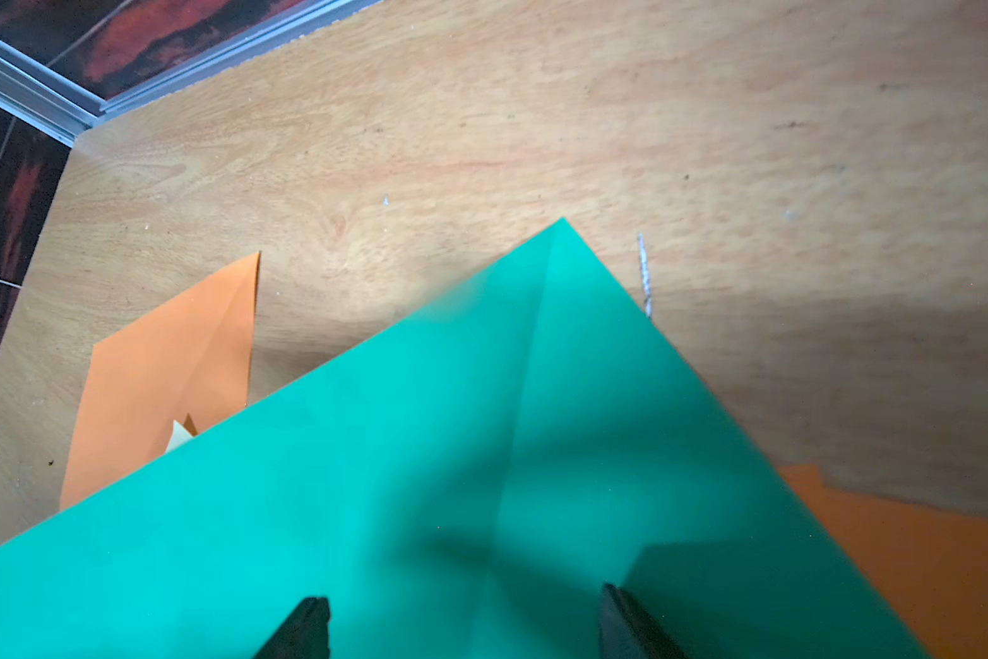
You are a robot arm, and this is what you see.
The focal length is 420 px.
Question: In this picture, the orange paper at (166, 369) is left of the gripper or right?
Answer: Left.

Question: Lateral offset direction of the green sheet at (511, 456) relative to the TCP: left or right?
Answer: Right.

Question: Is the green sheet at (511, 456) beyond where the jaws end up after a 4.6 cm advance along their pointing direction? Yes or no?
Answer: No.

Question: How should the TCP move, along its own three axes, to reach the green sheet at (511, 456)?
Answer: Right 1.4 cm, up 2.2 cm and forward 2.7 cm.

